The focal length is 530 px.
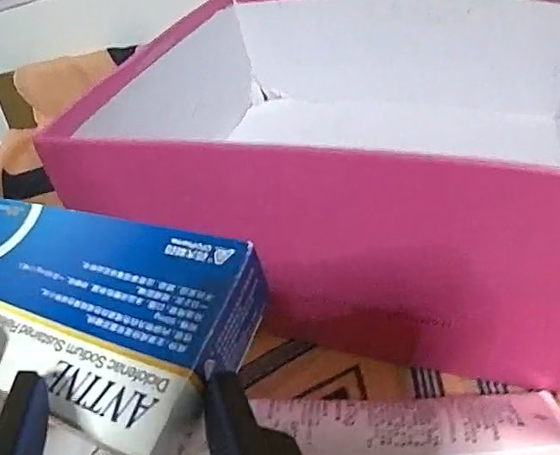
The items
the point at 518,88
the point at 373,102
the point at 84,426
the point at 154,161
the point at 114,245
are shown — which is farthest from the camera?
the point at 373,102

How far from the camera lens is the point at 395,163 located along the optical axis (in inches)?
6.50

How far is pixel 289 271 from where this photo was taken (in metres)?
0.217

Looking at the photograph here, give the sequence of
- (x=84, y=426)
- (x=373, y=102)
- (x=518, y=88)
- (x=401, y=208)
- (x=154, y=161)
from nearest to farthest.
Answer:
(x=84, y=426)
(x=401, y=208)
(x=154, y=161)
(x=518, y=88)
(x=373, y=102)

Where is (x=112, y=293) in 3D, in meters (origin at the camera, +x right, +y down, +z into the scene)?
(-0.042, 0.017, 0.129)

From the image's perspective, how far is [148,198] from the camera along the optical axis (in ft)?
0.728

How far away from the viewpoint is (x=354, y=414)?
0.171 m

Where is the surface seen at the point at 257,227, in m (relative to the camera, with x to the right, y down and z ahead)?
(-0.009, 0.000, 0.208)

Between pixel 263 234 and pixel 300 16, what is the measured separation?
244 mm

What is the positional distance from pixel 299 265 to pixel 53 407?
0.121m

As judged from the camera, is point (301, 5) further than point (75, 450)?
Yes

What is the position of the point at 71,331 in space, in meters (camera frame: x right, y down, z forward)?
(-0.052, 0.026, 0.124)

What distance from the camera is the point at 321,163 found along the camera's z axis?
0.176 m

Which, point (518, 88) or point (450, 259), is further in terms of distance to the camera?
point (518, 88)

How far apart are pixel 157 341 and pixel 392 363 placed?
14.0cm

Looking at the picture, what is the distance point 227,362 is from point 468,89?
1.062 feet

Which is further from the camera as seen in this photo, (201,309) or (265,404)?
(265,404)

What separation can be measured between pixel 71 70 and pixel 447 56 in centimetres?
38.6

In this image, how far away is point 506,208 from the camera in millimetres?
159

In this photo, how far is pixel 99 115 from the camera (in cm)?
27.3

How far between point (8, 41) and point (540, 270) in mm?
645

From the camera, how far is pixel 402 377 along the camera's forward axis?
0.222m

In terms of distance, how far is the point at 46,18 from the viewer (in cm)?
53.5
